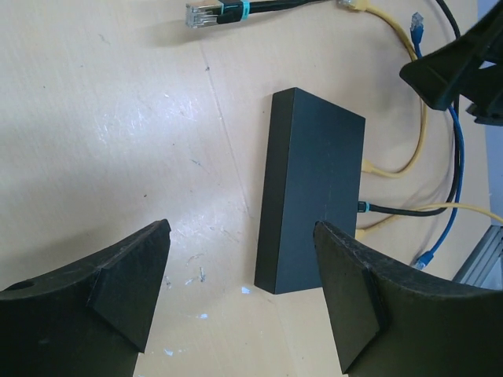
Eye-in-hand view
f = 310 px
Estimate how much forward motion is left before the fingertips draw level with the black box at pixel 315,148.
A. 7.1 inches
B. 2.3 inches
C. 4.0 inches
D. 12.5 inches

C. 4.0 inches

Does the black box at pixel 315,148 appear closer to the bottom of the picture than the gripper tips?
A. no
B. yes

A. no

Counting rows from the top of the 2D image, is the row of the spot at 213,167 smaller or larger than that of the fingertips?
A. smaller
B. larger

A. smaller

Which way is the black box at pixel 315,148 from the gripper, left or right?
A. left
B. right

B. right

